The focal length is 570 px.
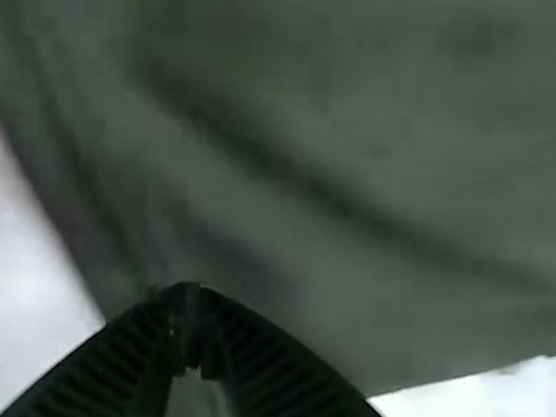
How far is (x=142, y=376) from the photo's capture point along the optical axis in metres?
0.098

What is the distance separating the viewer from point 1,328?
154 mm

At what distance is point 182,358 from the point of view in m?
0.120

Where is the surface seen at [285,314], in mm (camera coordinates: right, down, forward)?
(2, 30, 161)

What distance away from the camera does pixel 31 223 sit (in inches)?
5.64

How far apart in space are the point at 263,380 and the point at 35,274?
0.265ft

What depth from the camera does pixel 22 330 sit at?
15.4 centimetres

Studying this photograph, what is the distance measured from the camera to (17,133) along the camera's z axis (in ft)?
0.447

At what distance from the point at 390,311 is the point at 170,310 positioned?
7.1 centimetres

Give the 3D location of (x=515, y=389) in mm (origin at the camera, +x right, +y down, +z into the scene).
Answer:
(71, 54, 179)

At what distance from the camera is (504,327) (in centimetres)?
16.7

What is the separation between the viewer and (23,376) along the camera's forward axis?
0.527 feet

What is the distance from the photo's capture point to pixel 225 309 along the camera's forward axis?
12.0cm

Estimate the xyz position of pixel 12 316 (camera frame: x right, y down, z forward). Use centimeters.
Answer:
(-7.3, 3.0, 15.3)
